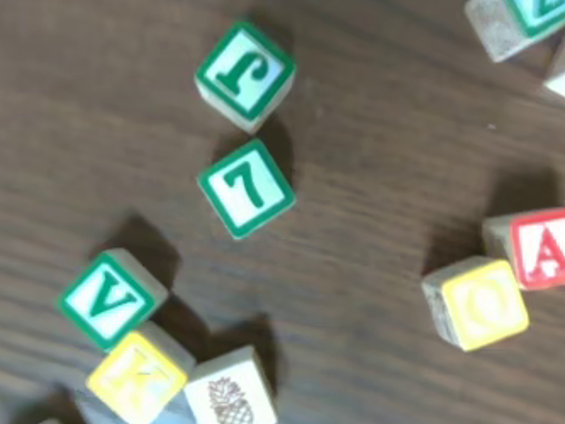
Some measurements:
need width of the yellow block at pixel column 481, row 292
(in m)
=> roughly 0.029 meters
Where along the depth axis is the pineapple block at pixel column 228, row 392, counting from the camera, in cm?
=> roughly 22.4 centimeters
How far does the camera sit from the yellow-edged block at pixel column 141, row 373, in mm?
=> roughly 223 millimeters
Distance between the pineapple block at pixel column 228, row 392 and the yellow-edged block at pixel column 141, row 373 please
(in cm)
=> roughly 3.6 centimeters
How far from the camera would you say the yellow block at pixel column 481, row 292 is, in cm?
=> roughly 22.4 centimeters
